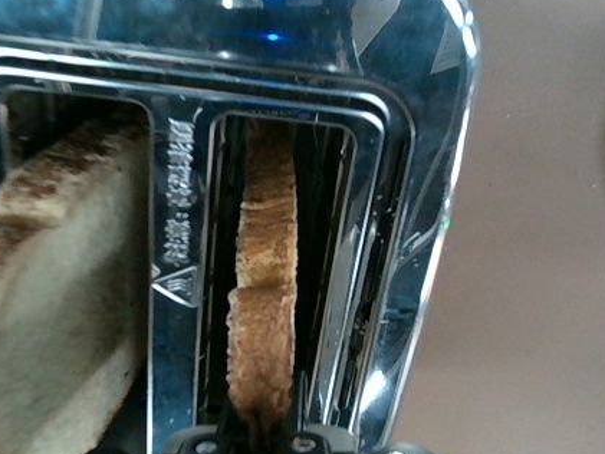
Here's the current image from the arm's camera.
<question>Could you check which is nearer to the camera, point [199, 52] or point [79, 170]?</question>
<answer>point [199, 52]</answer>
<question>Along the viewing direction, how far away is point [269, 299]? (in centimetres) No need to be exact.</question>
<answer>14cm</answer>
<question>Quick one: depth of the toaster at [180, 130]? (in centimetres) No need to be exact.</question>
<answer>14cm</answer>
<question>Given point [210, 99] and point [520, 285], return the one farther from the camera.</question>
<answer>point [520, 285]</answer>
<question>please estimate depth for point [25, 257]
(in centimetres) No need to be exact.</question>
<answer>13cm</answer>
<question>What's the length of the vector from point [269, 299] to the toaster at [180, 130]? (in centimetres) No need to be exact.</question>
<answer>5cm</answer>
<question>the depth at point [63, 48]? (in centimetres) No need to be exact.</question>
<answer>13cm</answer>
<question>Tell me how far it is between point [63, 48] and point [210, 99]. (in centimetres) No need to be exact.</question>
<answer>4cm</answer>
